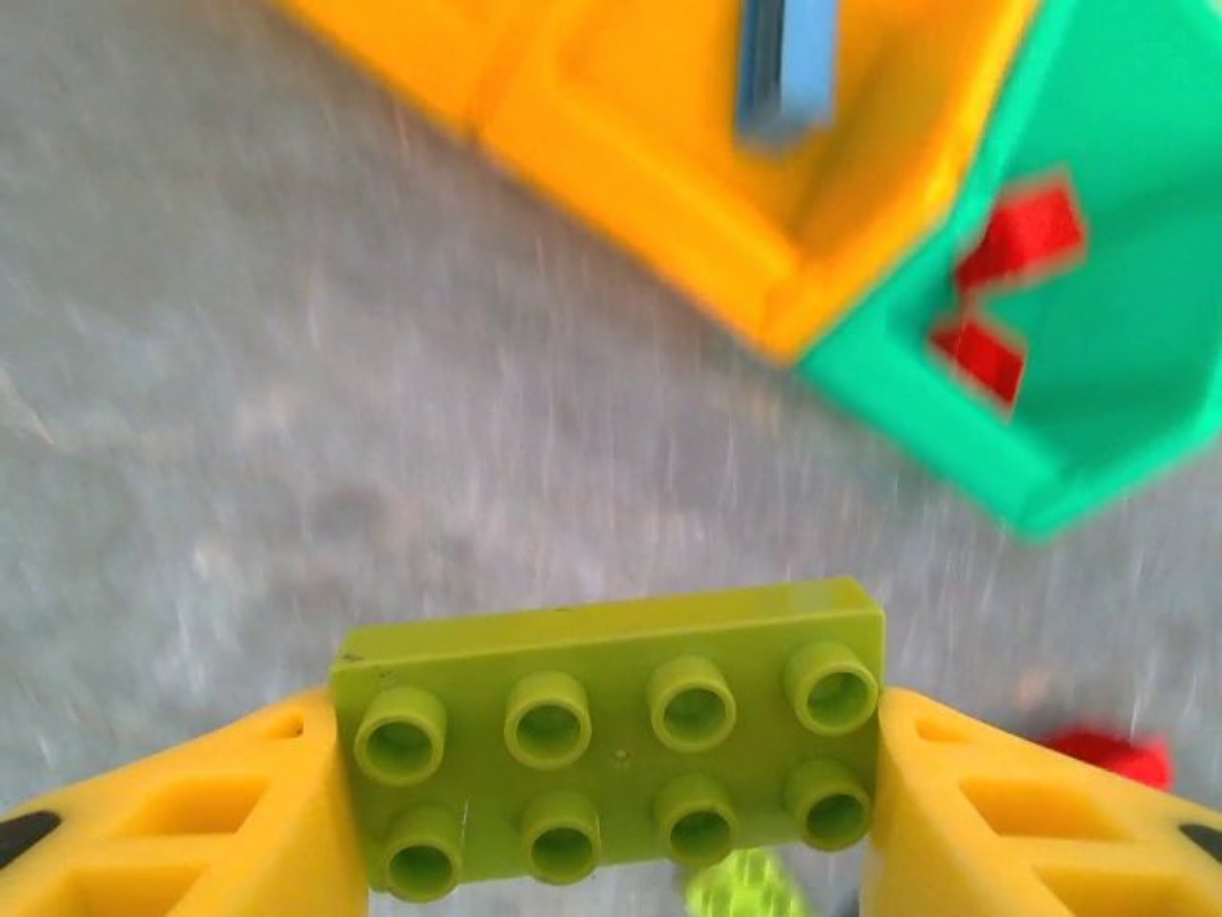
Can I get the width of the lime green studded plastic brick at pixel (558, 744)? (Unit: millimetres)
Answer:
From the image, the width of the lime green studded plastic brick at pixel (558, 744) is estimated at 30 millimetres.
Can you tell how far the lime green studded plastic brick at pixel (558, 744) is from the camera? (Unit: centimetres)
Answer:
The distance between the lens and the lime green studded plastic brick at pixel (558, 744) is 8.1 centimetres.
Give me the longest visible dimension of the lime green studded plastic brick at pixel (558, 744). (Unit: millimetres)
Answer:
The estimate for the length of the lime green studded plastic brick at pixel (558, 744) is 55 millimetres.
